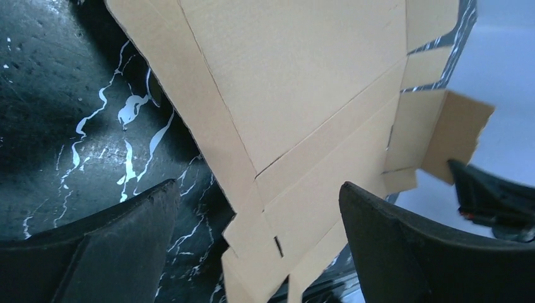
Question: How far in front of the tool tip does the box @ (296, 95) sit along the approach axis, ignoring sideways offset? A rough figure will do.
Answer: 13 cm from the fingertips.

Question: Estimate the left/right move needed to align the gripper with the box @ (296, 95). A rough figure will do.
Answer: Should be 4 cm to the right.

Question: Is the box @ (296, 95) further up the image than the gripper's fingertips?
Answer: Yes.

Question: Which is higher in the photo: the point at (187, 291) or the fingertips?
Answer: In the photo, the fingertips appear higher than the point at (187, 291).

